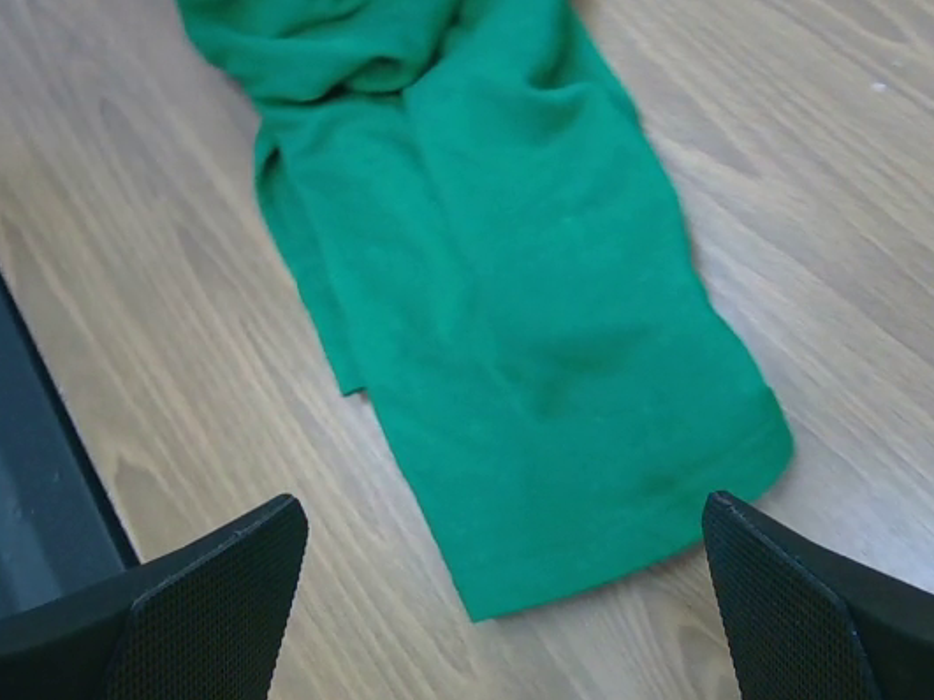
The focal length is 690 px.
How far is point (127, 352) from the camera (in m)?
0.357
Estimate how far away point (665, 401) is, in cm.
24.4
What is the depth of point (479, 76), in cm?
27.7
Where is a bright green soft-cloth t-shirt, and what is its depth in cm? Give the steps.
Location: (470, 203)
Endpoints: (317, 325), (656, 161)
Size in the image = sqrt((656 - 317)^2 + (325 - 161)^2) = 377 px
Actual size: about 16.4 cm
Depth = focal length * actual size / size in the image = 690 * 16.4 / 377 = 30.0 cm
